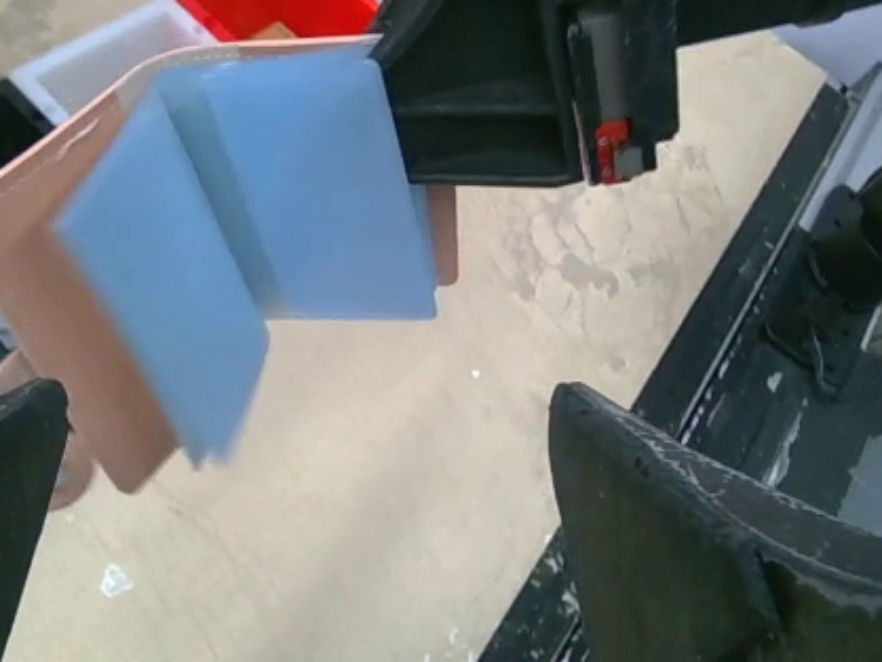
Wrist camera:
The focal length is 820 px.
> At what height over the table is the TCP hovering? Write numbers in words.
thirteen inches
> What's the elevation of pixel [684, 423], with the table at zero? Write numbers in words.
zero inches
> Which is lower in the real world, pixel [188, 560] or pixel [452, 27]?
pixel [188, 560]
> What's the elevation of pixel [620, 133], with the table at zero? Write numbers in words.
thirteen inches
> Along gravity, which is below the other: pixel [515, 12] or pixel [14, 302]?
pixel [14, 302]
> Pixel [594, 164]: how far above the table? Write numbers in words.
thirteen inches
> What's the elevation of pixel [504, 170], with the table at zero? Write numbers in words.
twelve inches
